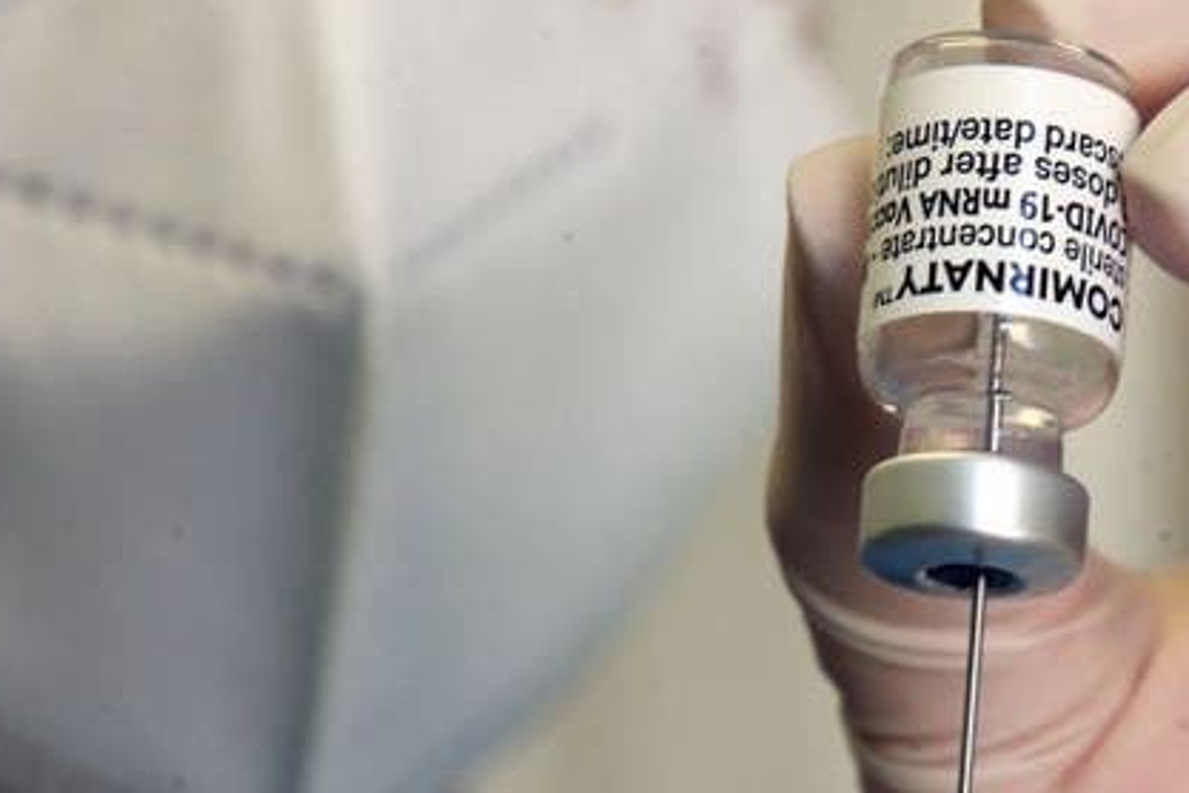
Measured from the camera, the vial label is 25 centimeters away.
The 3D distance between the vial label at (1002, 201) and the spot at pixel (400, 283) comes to 12 centimeters.
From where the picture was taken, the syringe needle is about 26 centimeters away.
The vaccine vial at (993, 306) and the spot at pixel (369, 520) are 13 centimeters apart.
